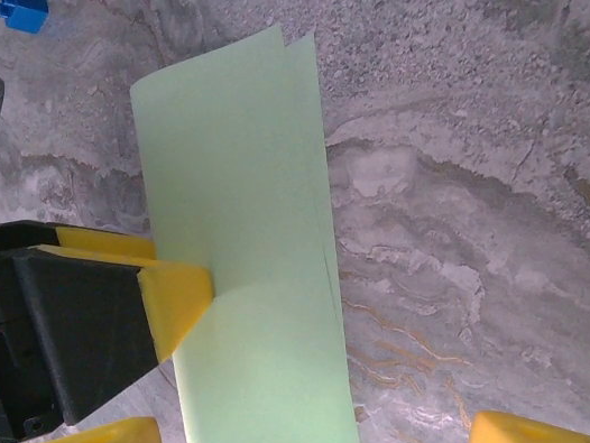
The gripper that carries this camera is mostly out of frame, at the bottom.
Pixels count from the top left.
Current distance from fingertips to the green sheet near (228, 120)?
Around 145 millimeters.
